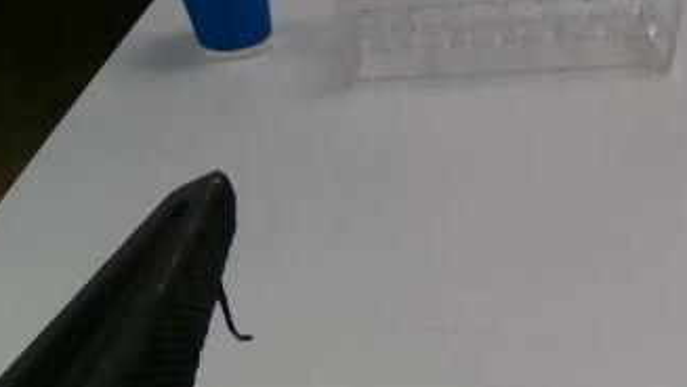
What's the distance from my viewpoint to the spot at pixel 585,68, in mm? Roughly is fine.
483 mm
I need to know if the spot at pixel 610,160 is closer than 640 mm to the camera.
yes
Going by depth from the camera, is the spot at pixel 303,303 the nearer one relative to the spot at pixel 173,72?
yes
Say how far the spot at pixel 610,160 is from the spot at pixel 303,303. Give it in mm. Roughly is fine.
204 mm
Estimate depth: the spot at pixel 423,76. Give it in mm. Roughly is fine.
499 mm
Need the closer of the spot at pixel 288,156 and the spot at pixel 339,331 to the camera.
the spot at pixel 339,331
How far is the spot at pixel 585,68 from the spot at pixel 288,156, in mm? Roughly is fine.
225 mm
Could you work out the distance between the spot at pixel 423,76 and the spot at pixel 339,331, in mm? Roughly is fine.
240 mm
